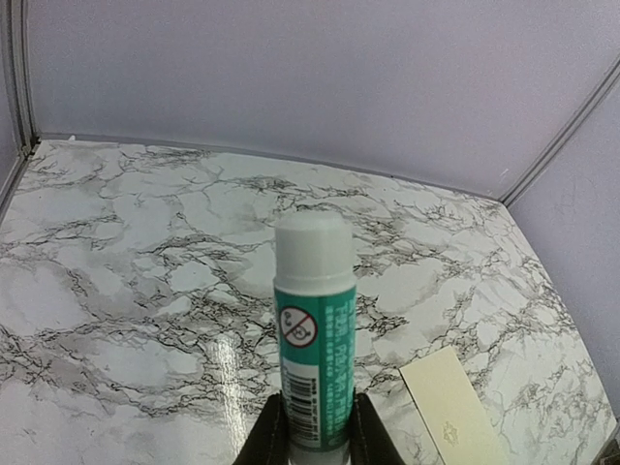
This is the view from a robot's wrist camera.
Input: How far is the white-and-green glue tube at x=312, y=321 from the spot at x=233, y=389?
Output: Roughly 27.4 cm
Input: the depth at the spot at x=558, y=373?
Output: Roughly 49.0 cm
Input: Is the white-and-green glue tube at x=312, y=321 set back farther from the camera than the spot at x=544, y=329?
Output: No
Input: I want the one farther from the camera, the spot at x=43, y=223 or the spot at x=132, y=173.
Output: The spot at x=132, y=173
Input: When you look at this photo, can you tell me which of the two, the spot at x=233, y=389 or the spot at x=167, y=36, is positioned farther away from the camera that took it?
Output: The spot at x=167, y=36
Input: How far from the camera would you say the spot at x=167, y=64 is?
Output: Roughly 40.1 cm
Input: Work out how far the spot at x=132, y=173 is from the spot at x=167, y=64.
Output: Roughly 17.0 cm
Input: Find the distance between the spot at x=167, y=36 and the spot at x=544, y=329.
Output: Roughly 86.5 cm
